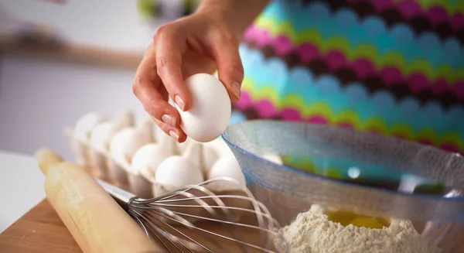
Looking at the white egg at <206, 108>, how wide is it (inches)? No need to be exact.
2 inches

What distance separates the white egg at <206, 108> from the egg carton at <146, 155> (inches)? No need to be exact.
5 inches

